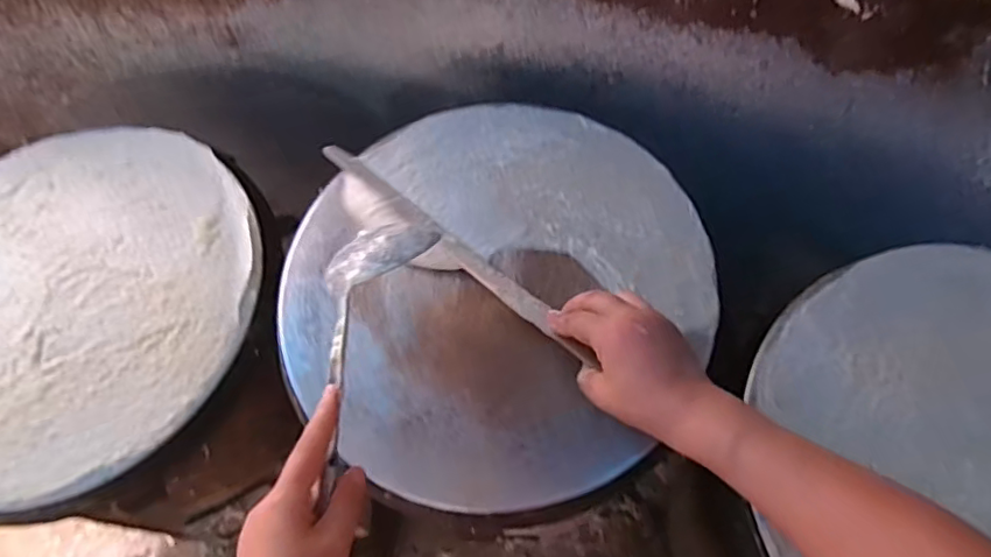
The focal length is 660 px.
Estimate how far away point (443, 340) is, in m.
0.553
